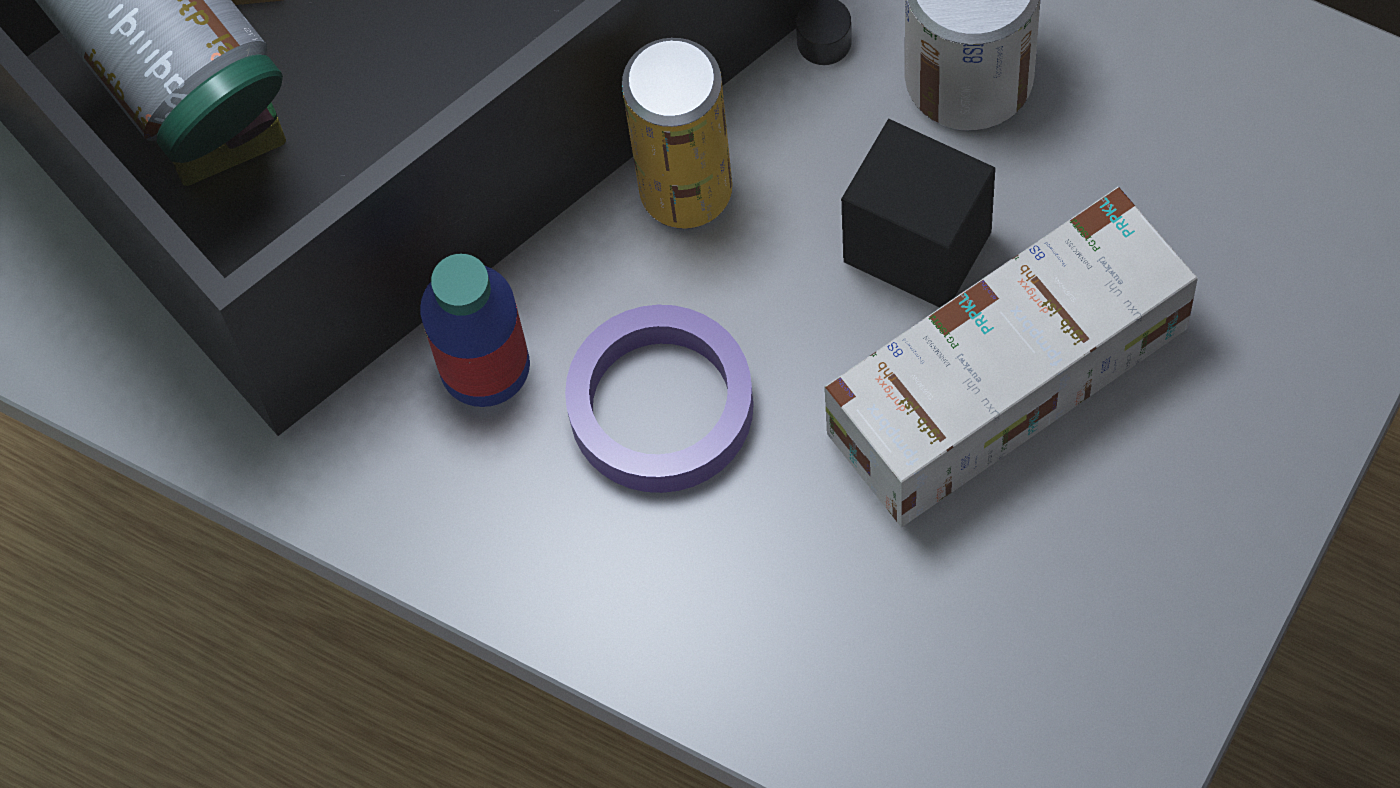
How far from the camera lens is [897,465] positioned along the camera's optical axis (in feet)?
5.661

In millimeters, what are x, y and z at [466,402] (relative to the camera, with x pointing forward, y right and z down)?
(1825, -129, 5)

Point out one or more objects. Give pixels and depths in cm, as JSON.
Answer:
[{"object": "box", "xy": [1009, 356], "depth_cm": 174.6}, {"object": "bottle", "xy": [474, 332], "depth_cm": 174.7}]

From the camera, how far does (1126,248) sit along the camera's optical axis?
5.796 feet

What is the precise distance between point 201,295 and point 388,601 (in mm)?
211

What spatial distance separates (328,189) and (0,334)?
7.95 inches

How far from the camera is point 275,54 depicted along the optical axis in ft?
6.288

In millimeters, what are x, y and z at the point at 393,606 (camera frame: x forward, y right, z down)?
(1797, -167, 116)

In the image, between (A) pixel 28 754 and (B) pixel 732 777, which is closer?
(B) pixel 732 777

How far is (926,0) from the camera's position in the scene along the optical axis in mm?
1785

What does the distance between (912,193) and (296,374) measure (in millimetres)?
347

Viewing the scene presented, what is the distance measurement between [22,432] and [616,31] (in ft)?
3.016

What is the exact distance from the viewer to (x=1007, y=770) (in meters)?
1.729

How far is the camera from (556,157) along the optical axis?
1812 mm

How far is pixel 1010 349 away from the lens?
5.734 ft

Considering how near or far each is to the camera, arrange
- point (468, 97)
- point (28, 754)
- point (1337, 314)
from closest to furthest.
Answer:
point (468, 97), point (1337, 314), point (28, 754)

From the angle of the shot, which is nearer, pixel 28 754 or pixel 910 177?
pixel 910 177

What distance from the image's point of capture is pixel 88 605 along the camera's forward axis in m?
2.450
